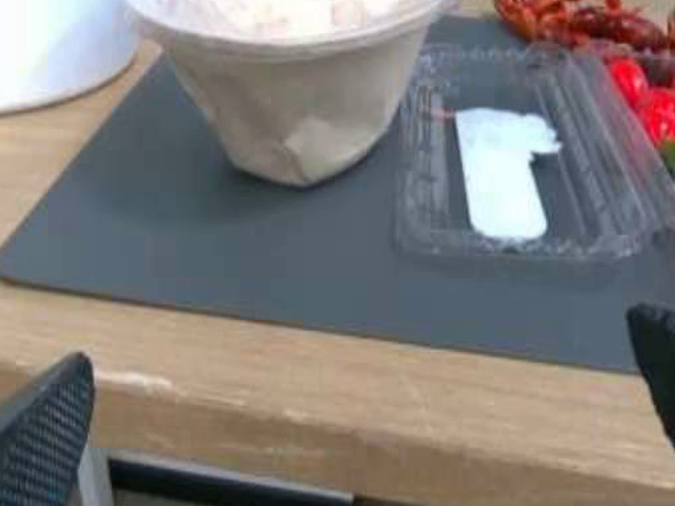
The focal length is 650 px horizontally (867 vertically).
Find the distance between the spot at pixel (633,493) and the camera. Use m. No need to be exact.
0.20
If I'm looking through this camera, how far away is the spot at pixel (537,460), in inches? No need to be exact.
8
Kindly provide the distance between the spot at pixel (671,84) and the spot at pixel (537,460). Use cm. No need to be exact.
29
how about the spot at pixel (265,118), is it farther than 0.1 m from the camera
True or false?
true
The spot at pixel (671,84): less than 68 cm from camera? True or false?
true
